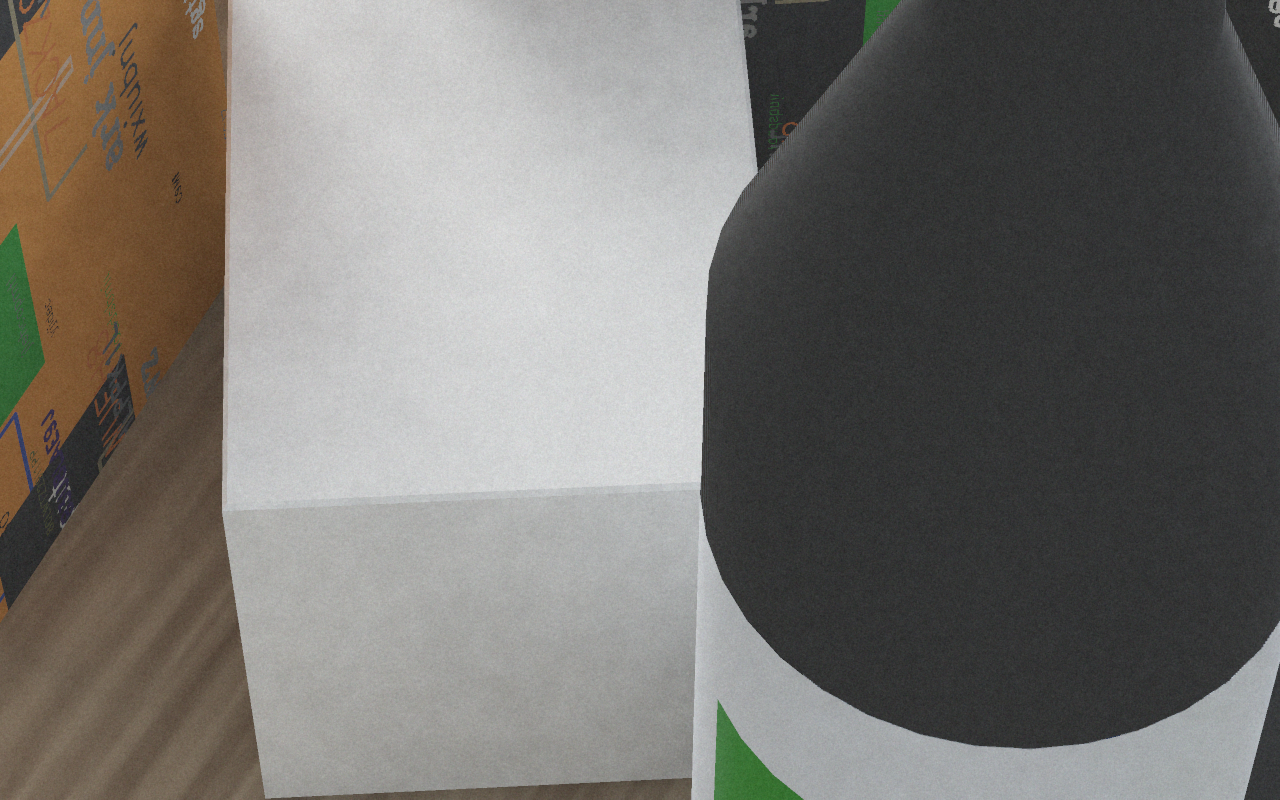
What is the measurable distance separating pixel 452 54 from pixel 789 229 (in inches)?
7.50

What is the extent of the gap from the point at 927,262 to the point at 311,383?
179 mm

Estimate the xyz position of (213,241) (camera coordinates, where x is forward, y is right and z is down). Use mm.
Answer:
(659, -76, -28)

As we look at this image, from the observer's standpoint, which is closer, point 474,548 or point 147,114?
point 474,548

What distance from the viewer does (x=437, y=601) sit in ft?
1.846

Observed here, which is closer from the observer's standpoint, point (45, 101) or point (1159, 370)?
point (1159, 370)

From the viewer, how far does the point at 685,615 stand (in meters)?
0.570

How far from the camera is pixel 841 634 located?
431 millimetres

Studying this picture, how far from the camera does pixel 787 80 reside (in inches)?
26.18

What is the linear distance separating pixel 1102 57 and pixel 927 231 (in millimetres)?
30

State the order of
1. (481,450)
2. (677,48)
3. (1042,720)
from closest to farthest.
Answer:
(1042,720), (481,450), (677,48)

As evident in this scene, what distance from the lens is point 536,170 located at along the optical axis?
579 mm

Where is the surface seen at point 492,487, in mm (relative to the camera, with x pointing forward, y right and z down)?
(542, -22, 13)

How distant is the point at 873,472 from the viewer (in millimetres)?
409

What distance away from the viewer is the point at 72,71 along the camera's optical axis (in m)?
0.579

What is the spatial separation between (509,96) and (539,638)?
87mm

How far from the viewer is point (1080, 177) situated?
0.384 m

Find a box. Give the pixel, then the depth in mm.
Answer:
(472, 381), 554 mm
